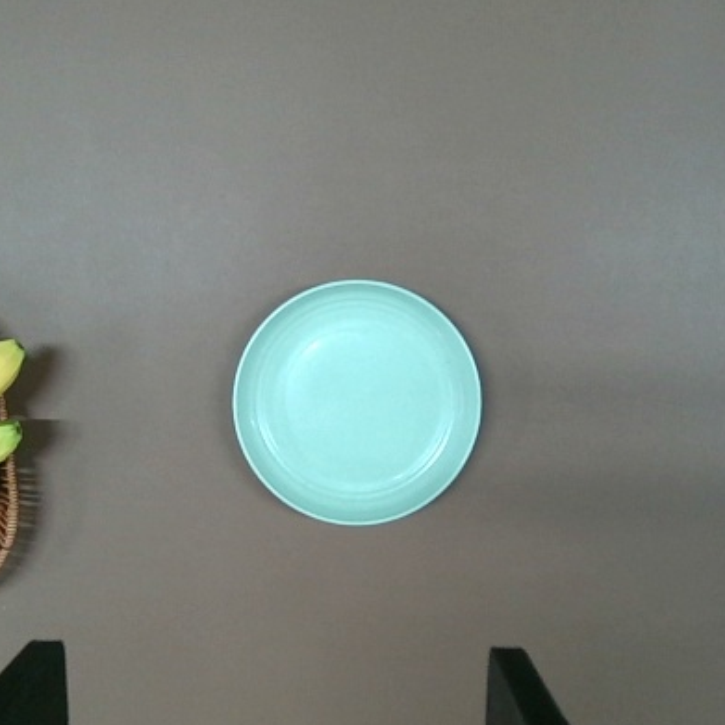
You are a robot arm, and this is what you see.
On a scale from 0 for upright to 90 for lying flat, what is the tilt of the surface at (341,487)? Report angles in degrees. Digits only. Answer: 69
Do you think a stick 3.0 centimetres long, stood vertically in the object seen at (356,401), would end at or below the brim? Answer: No.
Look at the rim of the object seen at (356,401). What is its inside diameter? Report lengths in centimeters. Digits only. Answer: 18.6
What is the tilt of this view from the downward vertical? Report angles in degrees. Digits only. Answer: 5
